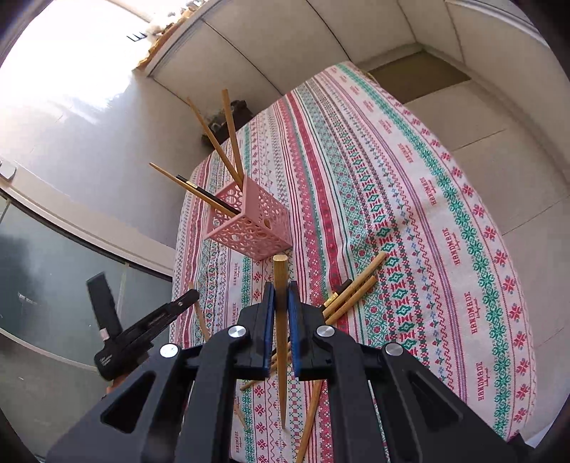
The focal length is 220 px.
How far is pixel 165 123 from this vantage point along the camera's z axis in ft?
2.573

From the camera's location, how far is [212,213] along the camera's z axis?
0.294m

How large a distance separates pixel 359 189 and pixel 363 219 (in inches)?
1.80

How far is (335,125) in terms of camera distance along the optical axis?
351mm

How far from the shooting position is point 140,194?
2.002ft

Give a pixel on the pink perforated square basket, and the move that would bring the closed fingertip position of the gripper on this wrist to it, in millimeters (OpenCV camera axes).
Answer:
[249, 228], offset (-39, -45, 133)

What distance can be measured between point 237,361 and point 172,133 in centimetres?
100.9

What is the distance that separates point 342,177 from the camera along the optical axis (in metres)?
0.300

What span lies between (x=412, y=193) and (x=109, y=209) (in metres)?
0.718

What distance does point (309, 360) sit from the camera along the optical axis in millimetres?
64

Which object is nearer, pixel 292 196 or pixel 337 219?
pixel 337 219

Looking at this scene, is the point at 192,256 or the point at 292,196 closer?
the point at 292,196

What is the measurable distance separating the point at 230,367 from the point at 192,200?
23.20 inches

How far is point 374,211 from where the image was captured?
0.243m

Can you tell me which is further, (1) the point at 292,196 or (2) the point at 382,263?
(1) the point at 292,196

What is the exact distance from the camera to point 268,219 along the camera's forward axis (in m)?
0.278

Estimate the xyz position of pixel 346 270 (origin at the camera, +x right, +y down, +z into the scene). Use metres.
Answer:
(0.073, 0.040, 0.238)

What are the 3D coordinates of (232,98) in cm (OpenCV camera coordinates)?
(-24.9, -69.9, 94.5)
